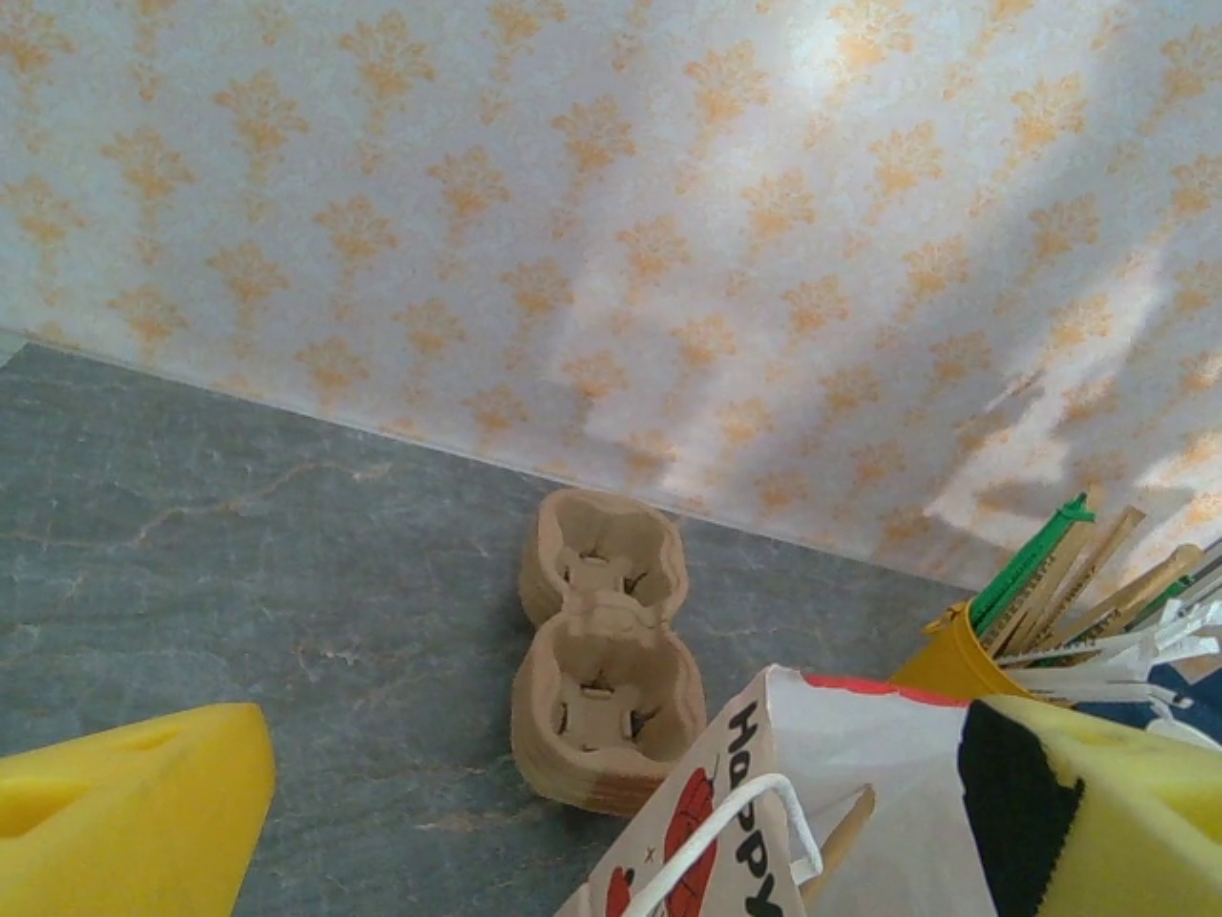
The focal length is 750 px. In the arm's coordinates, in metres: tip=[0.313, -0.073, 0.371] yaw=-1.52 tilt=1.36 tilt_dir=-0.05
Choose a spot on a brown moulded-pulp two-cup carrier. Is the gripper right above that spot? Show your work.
Brown moulded-pulp two-cup carrier: at (602, 660)
Spot straight below the gripper: below the image
Gap right in the image ≈ 0.114 m
Gap up in the image ≈ 0.236 m
Image right, in the arm's axes = (cos(yaw), sin(yaw)) = (cos(-1.52), sin(-1.52)) = (0.051, -0.999)
Image up, in the arm's axes = (-sin(yaw), cos(yaw)) = (0.999, 0.051)
Move = gap right · image right + gap up · image up = 0.114 · (0.051, -0.999) + 0.236 · (0.999, 0.051) = (0.242, -0.102) m
New position = tip + move = (0.313, -0.073) + (0.242, -0.102) = (0.555, -0.175) m
Distance to move = √(0.242² + (-0.102)²) = 0.263 m
Lined up (within 0.02 m)? 0.263 ≥ 0.02, so no
